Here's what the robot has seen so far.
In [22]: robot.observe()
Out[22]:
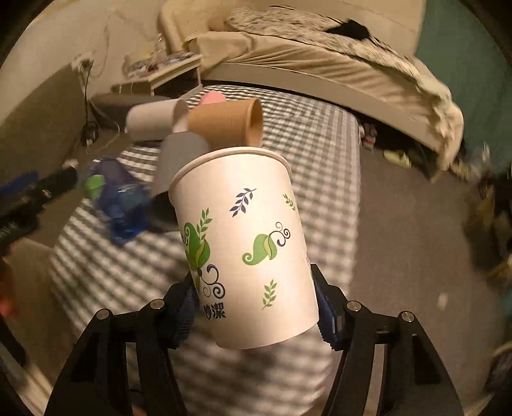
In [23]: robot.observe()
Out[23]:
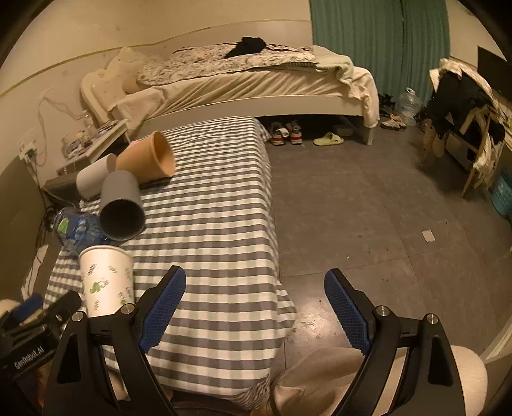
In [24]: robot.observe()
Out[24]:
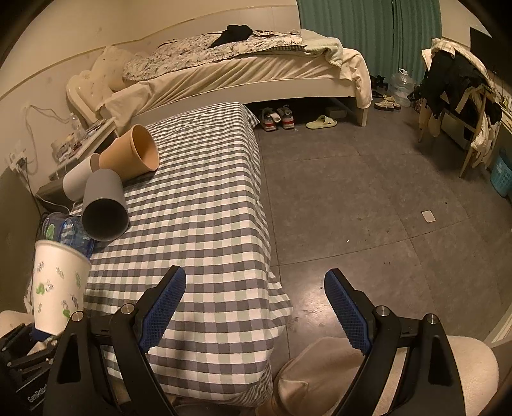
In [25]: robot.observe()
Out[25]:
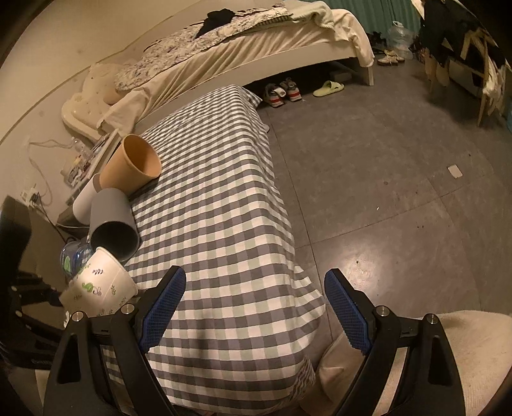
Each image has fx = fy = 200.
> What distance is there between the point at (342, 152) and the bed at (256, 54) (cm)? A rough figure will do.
77
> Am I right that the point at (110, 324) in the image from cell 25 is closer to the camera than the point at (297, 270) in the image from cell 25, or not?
yes
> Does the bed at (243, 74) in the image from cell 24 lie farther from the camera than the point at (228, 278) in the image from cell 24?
yes
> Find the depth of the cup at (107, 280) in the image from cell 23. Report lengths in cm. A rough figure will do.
14
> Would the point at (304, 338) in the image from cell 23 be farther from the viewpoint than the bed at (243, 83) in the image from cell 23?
no
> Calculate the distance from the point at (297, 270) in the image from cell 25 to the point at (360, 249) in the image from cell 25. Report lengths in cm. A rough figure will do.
51
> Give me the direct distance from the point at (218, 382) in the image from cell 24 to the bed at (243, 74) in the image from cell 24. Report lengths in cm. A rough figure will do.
133
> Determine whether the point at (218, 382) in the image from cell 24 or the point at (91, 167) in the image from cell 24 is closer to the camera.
point at (218, 382) in the image from cell 24
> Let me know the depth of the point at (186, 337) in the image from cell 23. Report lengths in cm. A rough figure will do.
16
